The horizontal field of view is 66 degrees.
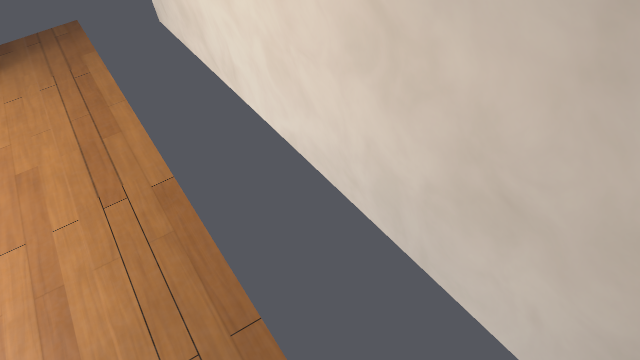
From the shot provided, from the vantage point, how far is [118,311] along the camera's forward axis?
85.48 inches

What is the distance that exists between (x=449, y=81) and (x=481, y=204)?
0.40 m

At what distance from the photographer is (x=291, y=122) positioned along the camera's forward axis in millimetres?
2751

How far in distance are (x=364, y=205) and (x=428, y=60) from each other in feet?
3.42

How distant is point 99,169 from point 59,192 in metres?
0.26

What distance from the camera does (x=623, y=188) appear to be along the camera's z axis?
3.423 feet

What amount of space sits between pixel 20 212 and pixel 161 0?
239.1 centimetres

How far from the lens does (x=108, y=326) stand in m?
2.12

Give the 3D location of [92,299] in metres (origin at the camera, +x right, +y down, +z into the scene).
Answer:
(-1.041, 0.547, 2.247)

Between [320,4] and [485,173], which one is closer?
[485,173]

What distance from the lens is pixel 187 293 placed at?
2.19 metres

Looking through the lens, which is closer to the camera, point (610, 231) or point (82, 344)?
point (610, 231)

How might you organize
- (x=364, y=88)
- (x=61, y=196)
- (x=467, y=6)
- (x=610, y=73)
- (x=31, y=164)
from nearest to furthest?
(x=610, y=73) < (x=467, y=6) < (x=364, y=88) < (x=61, y=196) < (x=31, y=164)

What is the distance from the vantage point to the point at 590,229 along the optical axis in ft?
3.85

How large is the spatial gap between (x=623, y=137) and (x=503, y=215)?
0.50 metres

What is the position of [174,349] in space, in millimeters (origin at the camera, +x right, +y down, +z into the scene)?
(-586, 683, 1979)

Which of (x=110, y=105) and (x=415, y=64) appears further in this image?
(x=110, y=105)

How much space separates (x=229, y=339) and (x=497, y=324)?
1031mm

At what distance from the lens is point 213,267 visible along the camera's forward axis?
2.29 meters

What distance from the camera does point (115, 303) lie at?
2209 millimetres

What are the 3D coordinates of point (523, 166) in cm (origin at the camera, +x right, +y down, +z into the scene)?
(53.0, -3.5, 128.0)

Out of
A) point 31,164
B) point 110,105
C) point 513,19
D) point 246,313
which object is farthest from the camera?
point 110,105

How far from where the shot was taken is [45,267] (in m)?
2.46
